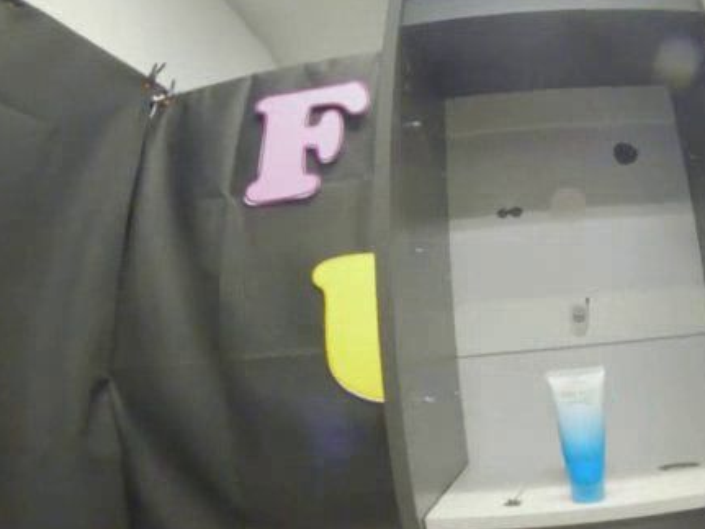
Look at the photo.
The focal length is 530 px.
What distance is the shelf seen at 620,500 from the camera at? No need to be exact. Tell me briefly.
Close to 390 mm.
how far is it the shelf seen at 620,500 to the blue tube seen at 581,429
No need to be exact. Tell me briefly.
89 mm or so.
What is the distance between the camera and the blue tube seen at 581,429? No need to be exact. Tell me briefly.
Approximately 421 mm.
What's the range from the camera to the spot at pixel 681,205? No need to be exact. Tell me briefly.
The depth is 687 mm.
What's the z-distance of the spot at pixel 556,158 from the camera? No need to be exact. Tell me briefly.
780 mm, roughly.
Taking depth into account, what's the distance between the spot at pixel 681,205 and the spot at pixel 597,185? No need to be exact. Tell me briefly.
About 139 mm.
